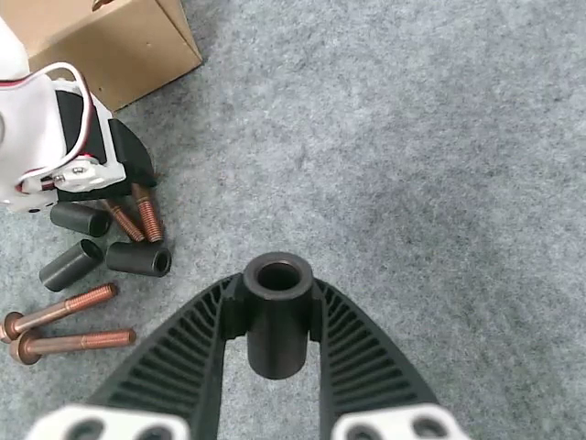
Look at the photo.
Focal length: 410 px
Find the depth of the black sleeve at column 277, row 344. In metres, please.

0.12 metres

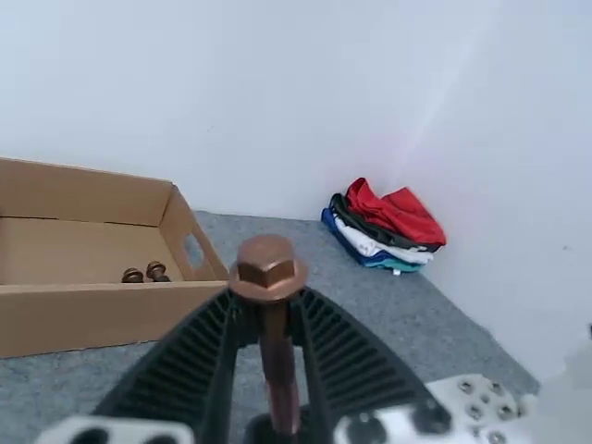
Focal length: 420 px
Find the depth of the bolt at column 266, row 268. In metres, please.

0.11 metres

